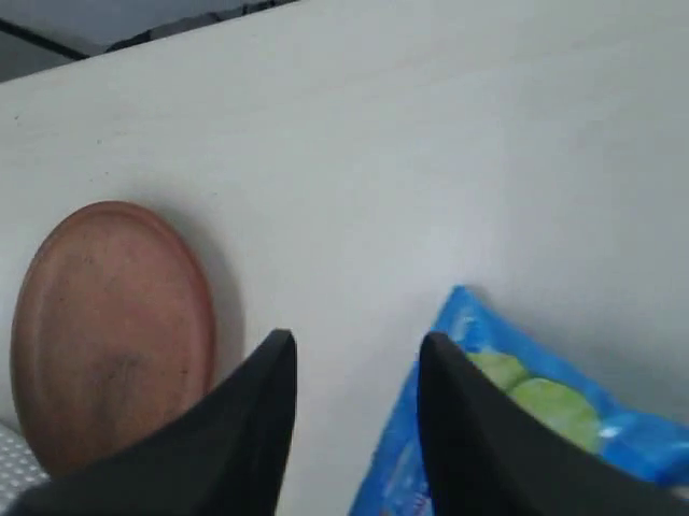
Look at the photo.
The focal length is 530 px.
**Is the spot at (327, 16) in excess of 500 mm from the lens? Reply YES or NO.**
NO.

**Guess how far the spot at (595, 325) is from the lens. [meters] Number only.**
0.179

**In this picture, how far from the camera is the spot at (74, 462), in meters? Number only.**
0.285

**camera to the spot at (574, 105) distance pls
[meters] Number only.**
0.185

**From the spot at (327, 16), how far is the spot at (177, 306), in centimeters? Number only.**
15.7

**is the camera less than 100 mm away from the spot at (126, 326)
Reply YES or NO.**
NO.

